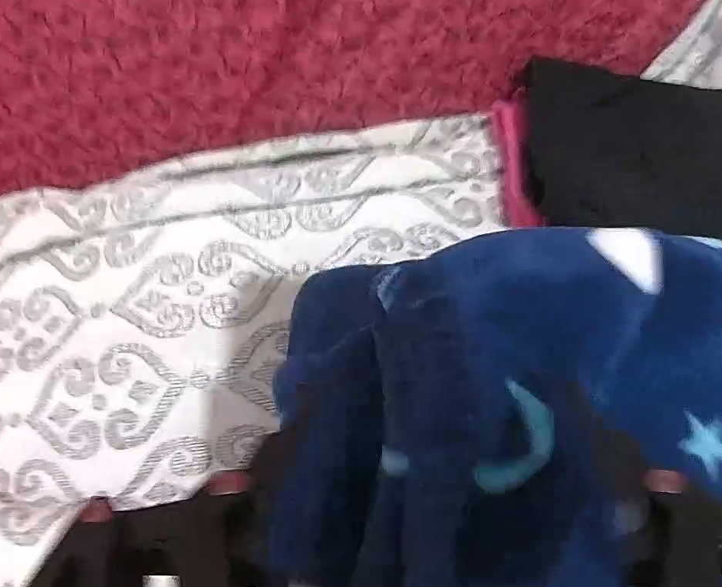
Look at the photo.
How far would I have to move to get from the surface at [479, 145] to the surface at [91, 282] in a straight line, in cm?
28.7 cm.

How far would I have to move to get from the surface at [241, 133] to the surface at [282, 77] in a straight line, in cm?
4.8 cm.

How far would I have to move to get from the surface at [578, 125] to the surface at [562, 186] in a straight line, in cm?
5.9 cm.

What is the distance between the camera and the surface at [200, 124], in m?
0.301 m.

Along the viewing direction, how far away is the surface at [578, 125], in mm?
300 mm.

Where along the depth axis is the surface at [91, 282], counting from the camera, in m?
0.243 m.

